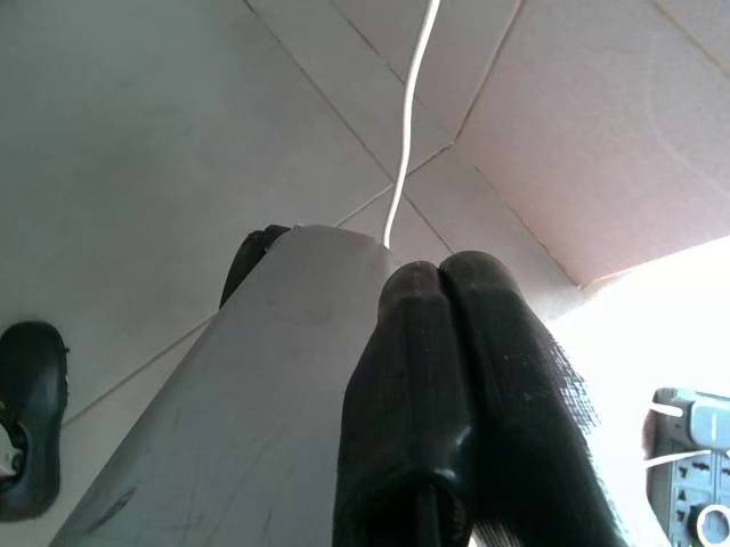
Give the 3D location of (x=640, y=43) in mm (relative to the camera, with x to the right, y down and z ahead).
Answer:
(171, -140, 285)

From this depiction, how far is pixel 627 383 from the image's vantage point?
1.637 feet

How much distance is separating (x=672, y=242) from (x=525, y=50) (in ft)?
0.635

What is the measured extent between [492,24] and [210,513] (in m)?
0.405

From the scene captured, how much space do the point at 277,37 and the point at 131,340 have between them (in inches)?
15.83

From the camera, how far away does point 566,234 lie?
1.607 feet

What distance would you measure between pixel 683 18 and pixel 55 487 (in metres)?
0.623

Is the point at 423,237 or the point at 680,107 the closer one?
the point at 680,107

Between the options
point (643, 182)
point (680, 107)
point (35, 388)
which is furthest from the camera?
point (35, 388)

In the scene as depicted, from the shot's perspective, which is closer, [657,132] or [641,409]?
[657,132]

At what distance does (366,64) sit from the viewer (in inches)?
22.55

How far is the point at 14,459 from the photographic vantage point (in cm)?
43.5

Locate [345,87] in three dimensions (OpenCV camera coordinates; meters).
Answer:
(-0.026, -0.223, 0.566)

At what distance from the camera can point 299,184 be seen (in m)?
0.536

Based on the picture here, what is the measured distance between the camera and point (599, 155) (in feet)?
1.223

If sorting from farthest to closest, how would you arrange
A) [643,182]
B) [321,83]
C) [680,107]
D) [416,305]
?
1. [321,83]
2. [643,182]
3. [680,107]
4. [416,305]

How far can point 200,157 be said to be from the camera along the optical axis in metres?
0.532

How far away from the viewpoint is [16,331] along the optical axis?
0.472 meters

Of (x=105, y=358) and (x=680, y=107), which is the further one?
(x=105, y=358)

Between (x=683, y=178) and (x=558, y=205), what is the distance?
15.1 cm

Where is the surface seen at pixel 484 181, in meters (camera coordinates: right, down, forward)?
(0.142, -0.104, 0.553)

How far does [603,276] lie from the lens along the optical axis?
483mm

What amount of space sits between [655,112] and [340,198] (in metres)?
0.321
